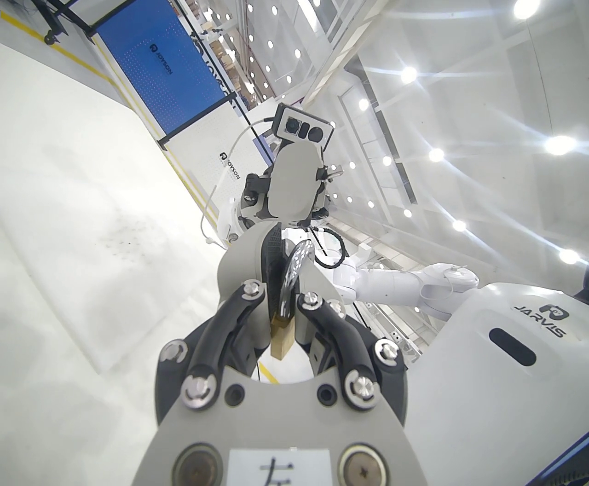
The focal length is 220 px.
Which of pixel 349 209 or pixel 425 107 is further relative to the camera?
pixel 349 209

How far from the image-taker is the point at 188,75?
248.5 cm

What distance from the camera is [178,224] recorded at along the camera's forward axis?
46.5 cm

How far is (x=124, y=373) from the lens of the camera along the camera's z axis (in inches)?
7.84

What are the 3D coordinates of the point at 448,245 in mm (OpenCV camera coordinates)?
(6157, 96, 8177)

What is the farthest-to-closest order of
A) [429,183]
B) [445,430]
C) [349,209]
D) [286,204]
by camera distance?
[349,209], [429,183], [445,430], [286,204]

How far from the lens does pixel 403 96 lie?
7689mm

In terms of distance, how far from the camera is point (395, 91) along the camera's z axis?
7819 millimetres

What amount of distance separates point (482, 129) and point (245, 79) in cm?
889.4

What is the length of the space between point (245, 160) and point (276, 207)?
300.4 cm

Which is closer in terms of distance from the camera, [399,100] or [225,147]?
[225,147]

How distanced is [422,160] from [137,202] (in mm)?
10222

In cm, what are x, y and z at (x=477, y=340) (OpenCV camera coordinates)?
(30.8, 15.8, 33.7)

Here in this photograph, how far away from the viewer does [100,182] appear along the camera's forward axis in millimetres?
297

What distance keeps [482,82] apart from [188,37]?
7662mm

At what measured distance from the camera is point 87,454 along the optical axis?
13.6 centimetres

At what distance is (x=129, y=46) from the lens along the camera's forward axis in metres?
2.269

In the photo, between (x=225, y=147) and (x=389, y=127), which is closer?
(x=225, y=147)

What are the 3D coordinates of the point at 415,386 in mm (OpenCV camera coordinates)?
(219, 245, 361)

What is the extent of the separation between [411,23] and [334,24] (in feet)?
9.328

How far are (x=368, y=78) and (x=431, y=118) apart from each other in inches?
117.12

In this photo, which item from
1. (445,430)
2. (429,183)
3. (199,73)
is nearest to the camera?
(445,430)

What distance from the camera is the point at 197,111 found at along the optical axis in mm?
2636
